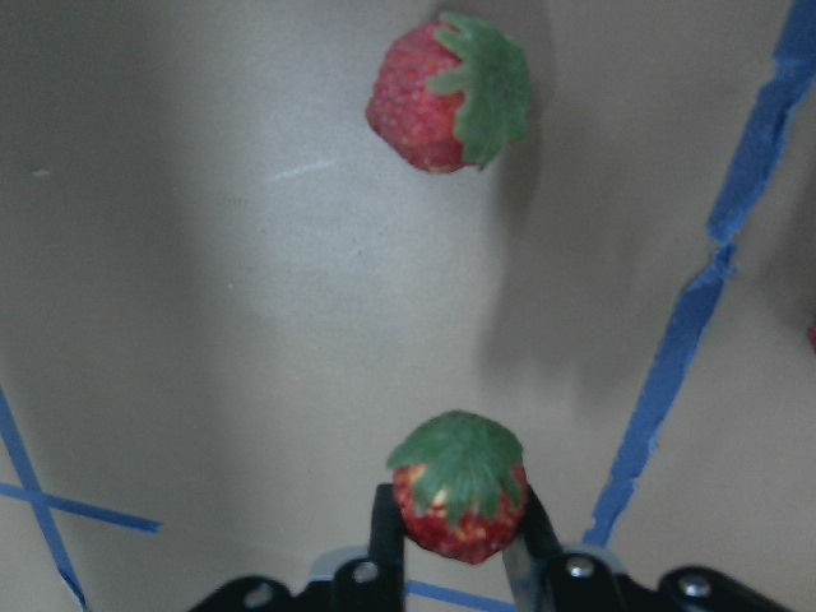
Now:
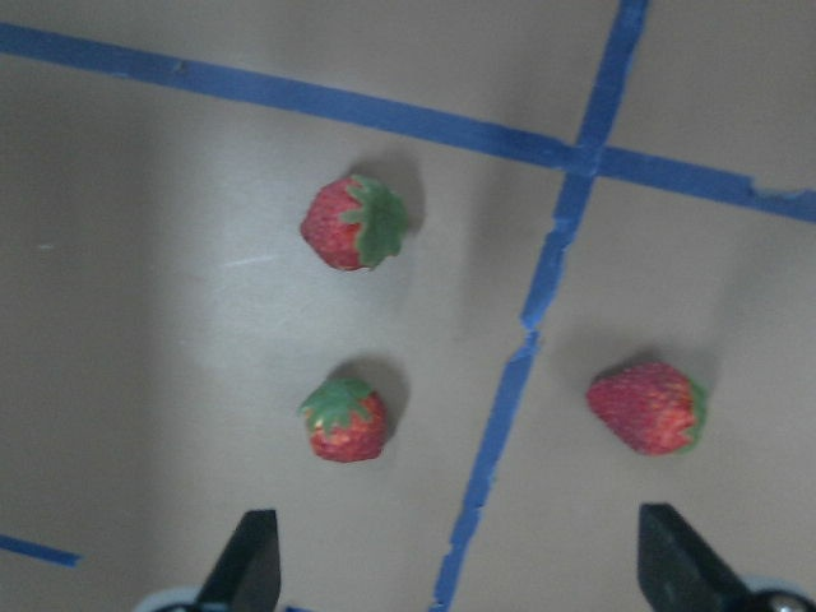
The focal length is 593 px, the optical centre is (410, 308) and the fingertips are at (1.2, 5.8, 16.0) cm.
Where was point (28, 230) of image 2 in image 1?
[15, 153]
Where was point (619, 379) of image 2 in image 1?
out of view
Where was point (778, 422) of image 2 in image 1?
out of view
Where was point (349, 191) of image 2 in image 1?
[441, 40]
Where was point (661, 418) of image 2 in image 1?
out of view
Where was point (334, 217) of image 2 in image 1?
[419, 86]
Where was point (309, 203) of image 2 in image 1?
[376, 72]
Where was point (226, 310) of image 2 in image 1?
[279, 241]
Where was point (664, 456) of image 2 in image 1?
out of view
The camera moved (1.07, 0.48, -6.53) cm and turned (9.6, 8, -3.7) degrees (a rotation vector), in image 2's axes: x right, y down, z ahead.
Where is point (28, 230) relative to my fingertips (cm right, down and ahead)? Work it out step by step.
In image 1: (15, 153)
Lens distortion: small
With the camera's turn undone = (15, 153) rotated by (-9.6, -8, 3.7) degrees = (-91, 215)
Parallax in x = -91 - 28 = -119 px
Pixels from centre = -91 - 410 = -501 px
Depth = (focal length * move right - pixels from centre * move ahead) / parallax = (593 * 1.07 - (-501) * (-6.53)) / (-119) = (634.51 - 3271.53) / (-119) = -2637.02 / (-119) = 22.2 cm
Right of the camera = (x - centre x) * depth / focal length = (28 - 410) * 22.2 / 593 = -14.3 cm
Down from the camera = (y - centre y) * depth / focal length = (230 - 308) * 22.2 / 593 = -2.9 cm
From the fingertips = (right, down, depth) - fingertips = (-14.3, -2.9, 22.2) - (1.2, 5.8, 16.0) = (-15.5, -8.7, 6.2) cm
Between the fingers? no
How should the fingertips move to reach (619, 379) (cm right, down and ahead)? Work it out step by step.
In image 1: out of view, so can't triangulate
Depth: about 20.8 cm
Right of the camera = (x - centre x) * depth / focal length = (619 - 410) * 20.8 / 593 = 7.3 cm
Down from the camera = (y - centre y) * depth / focal length = (379 - 308) * 20.8 / 593 = 2.5 cm
From the fingertips = (right, down, depth) - fingertips = (7.3, 2.5, 20.8) - (1.2, 5.8, 16.0) = (6.1, -3.3, 4.8) cm
Between the fingers? no
